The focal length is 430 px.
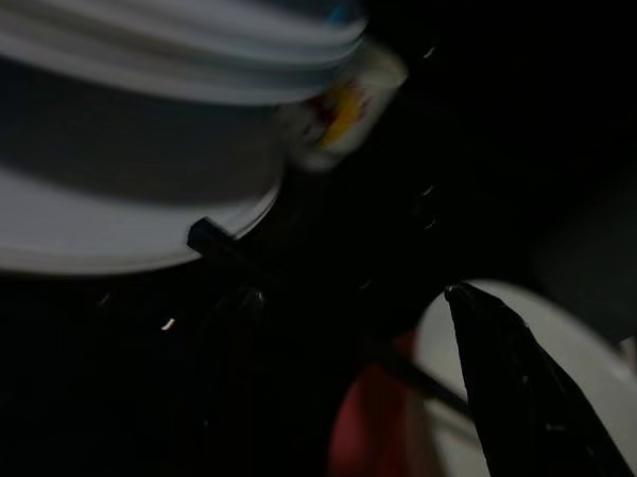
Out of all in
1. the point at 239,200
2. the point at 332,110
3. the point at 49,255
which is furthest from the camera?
the point at 332,110

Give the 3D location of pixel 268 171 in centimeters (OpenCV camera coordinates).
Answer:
(-3.0, -4.1, 25.7)

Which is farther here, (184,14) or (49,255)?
(49,255)

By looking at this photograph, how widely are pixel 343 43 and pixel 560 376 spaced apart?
0.148 m

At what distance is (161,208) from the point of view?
202 mm

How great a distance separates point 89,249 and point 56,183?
0.117 feet

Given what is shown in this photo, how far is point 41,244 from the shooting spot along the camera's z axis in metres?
0.167

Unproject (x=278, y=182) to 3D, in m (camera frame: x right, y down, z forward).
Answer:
(-0.024, -0.034, 0.260)

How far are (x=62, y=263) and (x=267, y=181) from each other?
11.6 cm

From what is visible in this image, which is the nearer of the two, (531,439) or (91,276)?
(531,439)

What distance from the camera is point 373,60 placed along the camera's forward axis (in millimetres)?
294

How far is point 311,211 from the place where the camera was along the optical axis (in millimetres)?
280

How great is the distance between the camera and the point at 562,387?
7.3cm

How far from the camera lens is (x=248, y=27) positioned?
0.138 m

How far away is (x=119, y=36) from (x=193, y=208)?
0.339ft

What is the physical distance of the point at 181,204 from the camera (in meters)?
0.209

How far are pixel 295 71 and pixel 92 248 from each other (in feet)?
0.356

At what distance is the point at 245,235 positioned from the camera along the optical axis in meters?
0.240

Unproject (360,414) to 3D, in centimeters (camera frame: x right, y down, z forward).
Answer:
(1.7, 7.0, 16.7)

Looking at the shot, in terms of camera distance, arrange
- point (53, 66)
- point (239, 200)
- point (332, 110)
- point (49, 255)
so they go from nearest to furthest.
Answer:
point (53, 66)
point (49, 255)
point (239, 200)
point (332, 110)

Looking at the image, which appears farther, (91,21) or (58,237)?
(58,237)

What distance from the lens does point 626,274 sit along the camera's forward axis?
304 mm
